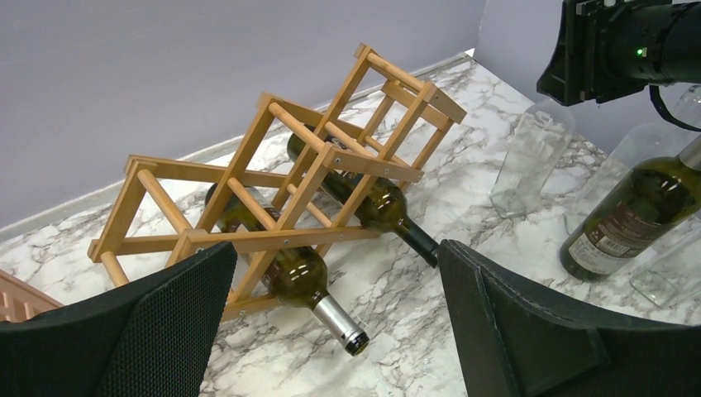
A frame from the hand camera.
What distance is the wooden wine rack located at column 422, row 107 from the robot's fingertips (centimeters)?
31.3 cm
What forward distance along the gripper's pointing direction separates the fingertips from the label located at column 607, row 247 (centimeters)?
16.2 cm
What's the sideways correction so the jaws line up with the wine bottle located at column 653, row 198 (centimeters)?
right by 33.6 cm
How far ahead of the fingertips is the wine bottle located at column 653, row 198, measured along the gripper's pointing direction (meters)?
0.168 m
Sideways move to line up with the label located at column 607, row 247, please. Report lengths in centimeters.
right by 33.1 cm
